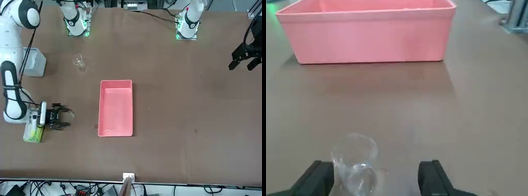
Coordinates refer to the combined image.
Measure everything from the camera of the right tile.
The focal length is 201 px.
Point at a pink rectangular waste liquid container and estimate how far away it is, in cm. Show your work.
Location: (368, 26)
Edges: (282, 27), (451, 23)
Size in pixels = √((451 − 282)² + (27 − 23)²) = 169 px
True size ≈ 30.4 cm
Distance from the camera = focal length × true size / size in pixels = 201 × 30.4 / 169 = 36.2 cm
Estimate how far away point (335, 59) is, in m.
0.403
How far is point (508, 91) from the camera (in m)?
0.317
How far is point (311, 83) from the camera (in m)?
0.358
